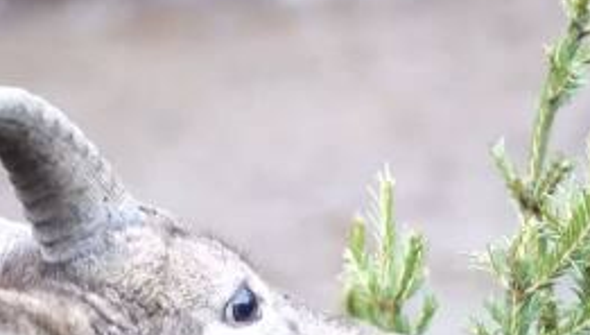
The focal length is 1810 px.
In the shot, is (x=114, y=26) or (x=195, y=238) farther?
(x=114, y=26)

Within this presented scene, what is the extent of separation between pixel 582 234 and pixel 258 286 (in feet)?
3.40

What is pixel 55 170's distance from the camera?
3733 millimetres

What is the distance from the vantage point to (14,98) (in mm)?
3540

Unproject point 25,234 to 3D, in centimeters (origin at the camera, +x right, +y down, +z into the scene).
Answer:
(-58, 14, 393)

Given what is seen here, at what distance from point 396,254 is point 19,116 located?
3.35 feet

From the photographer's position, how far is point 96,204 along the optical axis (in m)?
3.88

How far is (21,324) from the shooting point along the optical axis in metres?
3.65

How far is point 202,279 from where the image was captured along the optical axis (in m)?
4.09

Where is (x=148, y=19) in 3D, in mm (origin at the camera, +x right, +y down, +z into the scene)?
(-1093, -1100, 13529)

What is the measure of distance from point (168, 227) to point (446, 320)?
4.82 metres

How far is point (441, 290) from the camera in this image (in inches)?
358

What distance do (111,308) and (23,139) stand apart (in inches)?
19.4

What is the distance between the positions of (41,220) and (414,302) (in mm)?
4041

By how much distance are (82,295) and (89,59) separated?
9067 mm

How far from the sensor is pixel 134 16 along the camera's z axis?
13.6 meters

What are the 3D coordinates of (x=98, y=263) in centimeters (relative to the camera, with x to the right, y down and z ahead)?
(-43, 21, 392)

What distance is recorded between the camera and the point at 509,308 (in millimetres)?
3546

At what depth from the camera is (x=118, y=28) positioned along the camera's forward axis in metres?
13.4
